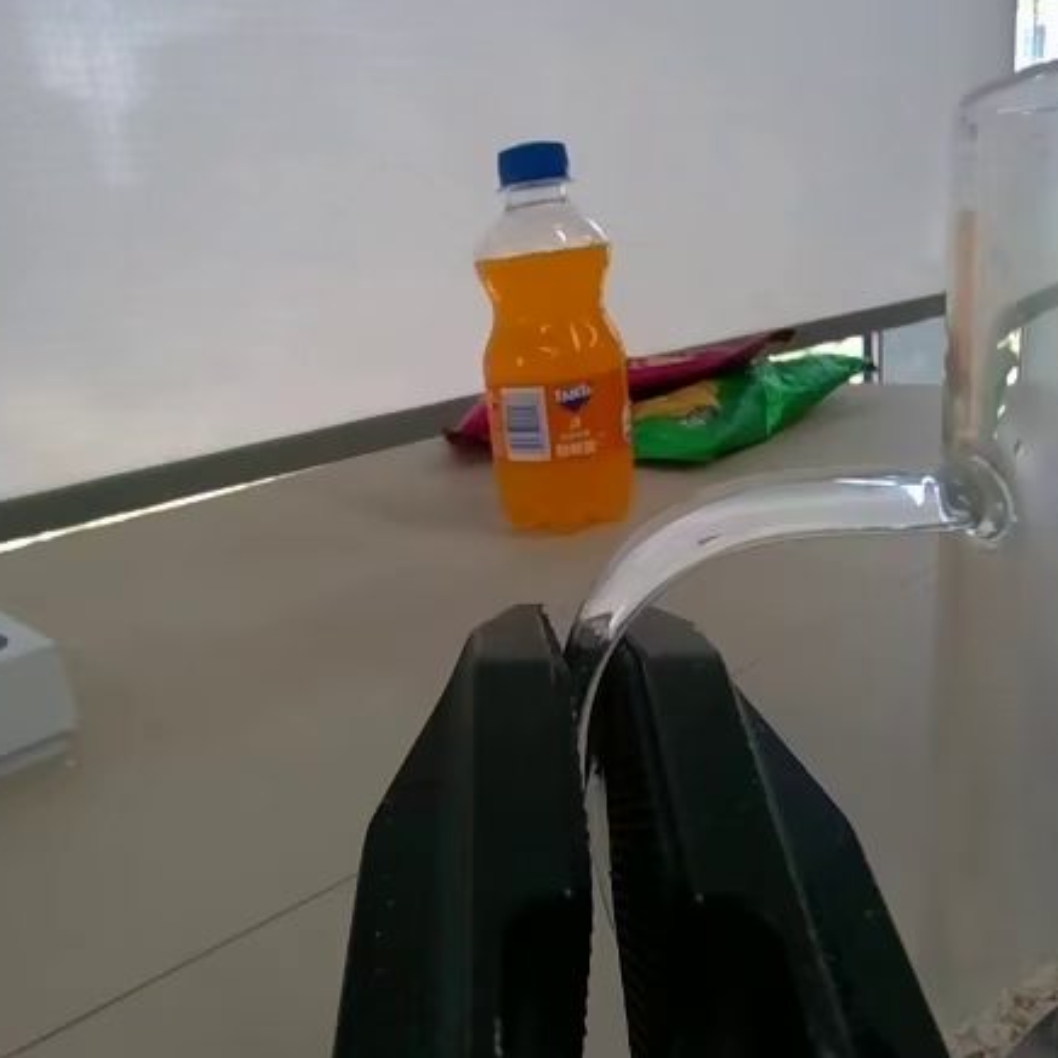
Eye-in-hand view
Please estimate the real-world length of the orange soda bottle, taking its longest visible dimension. Reply in plain English.
6.5 inches end to end.
To pick up the orange soda bottle, how wide is it across? Reply in plain English.
Close to 2.3 inches.
Need depth of the orange soda bottle from the camera. Reply in plain English.
16.0 inches from the camera.
